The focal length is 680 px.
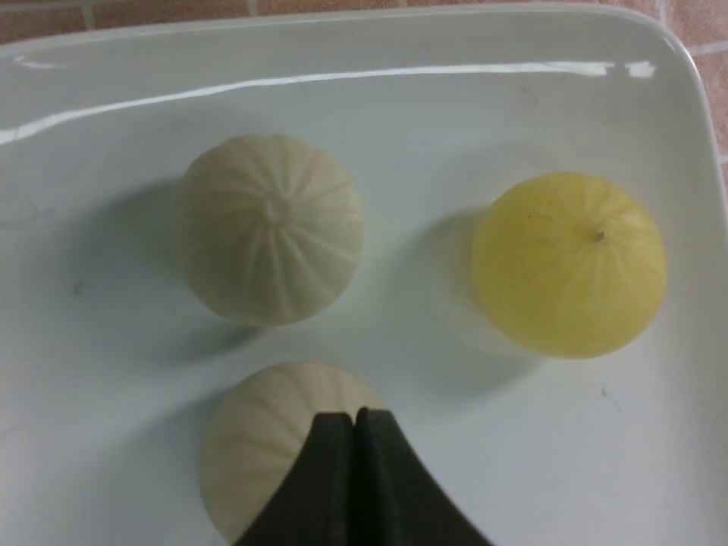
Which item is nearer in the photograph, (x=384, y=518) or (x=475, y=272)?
(x=384, y=518)

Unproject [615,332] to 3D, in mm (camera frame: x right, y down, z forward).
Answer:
(69, 17, 195)

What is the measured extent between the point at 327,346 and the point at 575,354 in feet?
0.234

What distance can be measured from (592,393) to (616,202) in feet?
0.221

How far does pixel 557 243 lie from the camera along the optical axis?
0.605 feet

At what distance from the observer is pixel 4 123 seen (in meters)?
0.179

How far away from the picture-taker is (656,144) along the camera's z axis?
0.827 feet

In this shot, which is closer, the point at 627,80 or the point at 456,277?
the point at 456,277

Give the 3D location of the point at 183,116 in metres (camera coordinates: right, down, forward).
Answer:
(-0.053, -0.046, 0.200)

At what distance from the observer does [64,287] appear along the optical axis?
0.615 feet

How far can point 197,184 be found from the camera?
17.0 centimetres

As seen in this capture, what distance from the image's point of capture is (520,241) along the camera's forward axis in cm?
18.8

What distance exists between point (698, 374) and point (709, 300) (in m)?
0.032

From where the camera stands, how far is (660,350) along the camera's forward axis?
235 millimetres

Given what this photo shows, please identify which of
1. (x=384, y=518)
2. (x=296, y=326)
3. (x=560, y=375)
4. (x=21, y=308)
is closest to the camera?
(x=384, y=518)

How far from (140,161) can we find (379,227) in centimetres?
7.4

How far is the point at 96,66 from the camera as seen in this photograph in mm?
187

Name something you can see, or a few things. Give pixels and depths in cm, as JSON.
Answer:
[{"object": "plate", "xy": [25, 318], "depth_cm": 18.3}, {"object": "yellow bun", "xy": [569, 266], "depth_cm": 18.3}]
